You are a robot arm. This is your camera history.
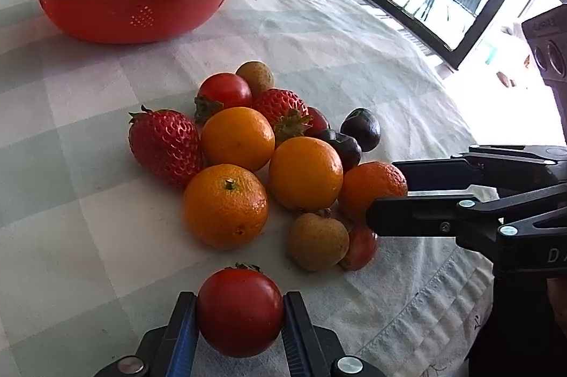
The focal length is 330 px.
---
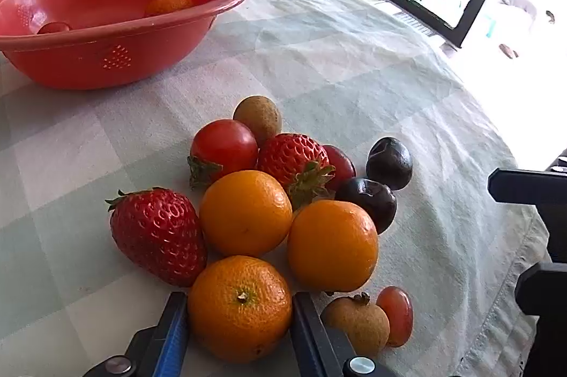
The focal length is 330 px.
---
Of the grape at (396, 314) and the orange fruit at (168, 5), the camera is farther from the orange fruit.
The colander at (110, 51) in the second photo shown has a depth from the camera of 14.3 cm.
